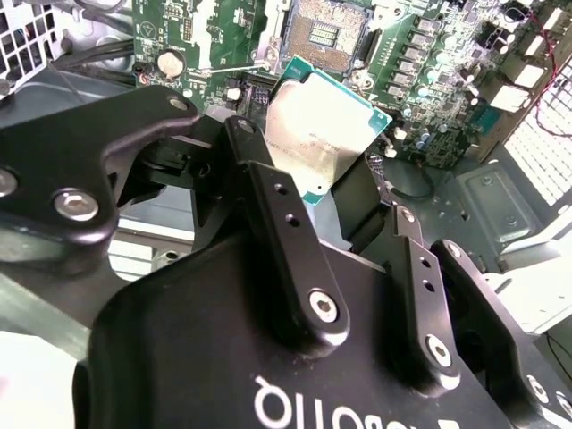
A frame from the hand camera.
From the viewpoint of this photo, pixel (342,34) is 26.5 centimeters away.
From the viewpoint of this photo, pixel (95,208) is 6.5 centimeters away.
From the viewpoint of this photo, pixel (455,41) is 26.7 centimeters away.
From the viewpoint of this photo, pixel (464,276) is 11.4 centimeters away.
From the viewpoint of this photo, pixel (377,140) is 32.6 centimeters away.
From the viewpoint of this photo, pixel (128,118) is 9.0 centimeters away.
